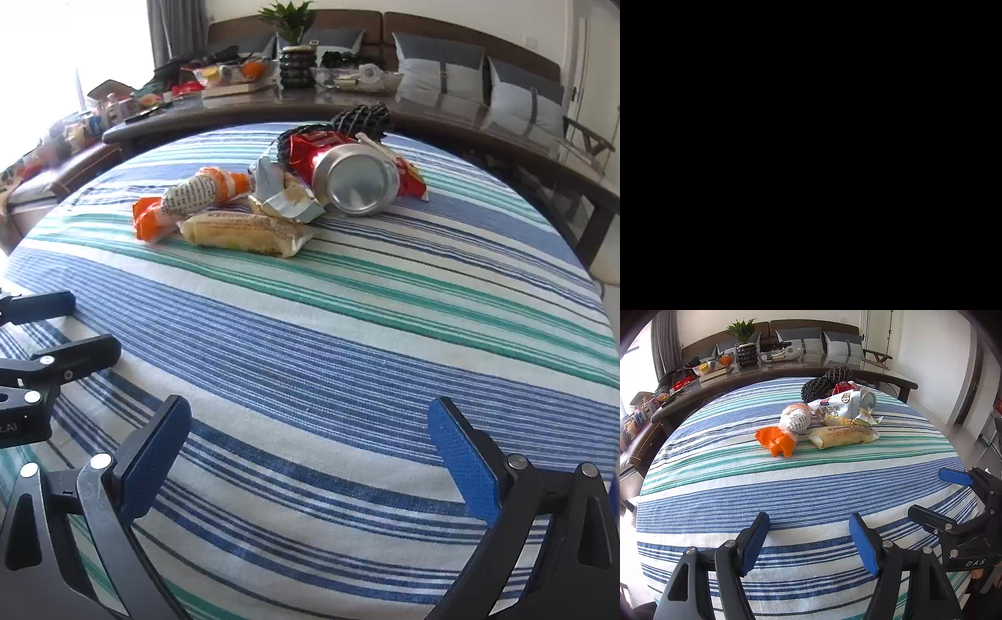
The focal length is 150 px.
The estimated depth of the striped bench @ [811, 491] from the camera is 5.6 in.
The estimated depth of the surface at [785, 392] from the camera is 12.5 in.
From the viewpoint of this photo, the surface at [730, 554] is 2.5 in away.
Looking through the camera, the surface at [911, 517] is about 4.5 in away.
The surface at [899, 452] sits 7.4 in from the camera.
